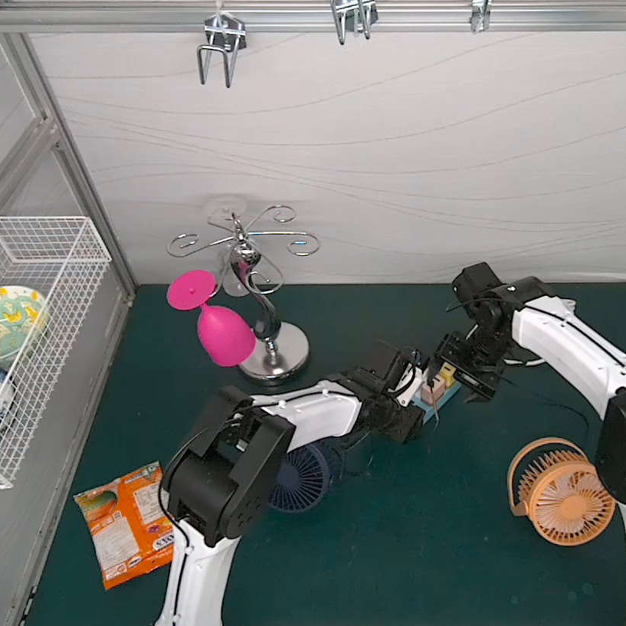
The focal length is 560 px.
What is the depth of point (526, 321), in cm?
68.5
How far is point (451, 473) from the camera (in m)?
0.95
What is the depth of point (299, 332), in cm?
114.0
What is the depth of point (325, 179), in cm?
109.9
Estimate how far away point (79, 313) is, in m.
0.75
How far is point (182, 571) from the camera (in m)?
0.59
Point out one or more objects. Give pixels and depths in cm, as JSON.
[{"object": "chrome glass holder stand", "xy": [280, 350], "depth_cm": 111.9}, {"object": "looped metal hook", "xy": [355, 11], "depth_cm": 78.2}, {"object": "double prong metal hook", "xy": [226, 33], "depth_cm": 80.3}, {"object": "small flat metal hook", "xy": [481, 11], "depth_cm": 80.3}, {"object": "magenta plastic wine glass", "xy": [226, 339], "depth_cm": 93.5}]
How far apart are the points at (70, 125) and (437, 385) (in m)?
0.79
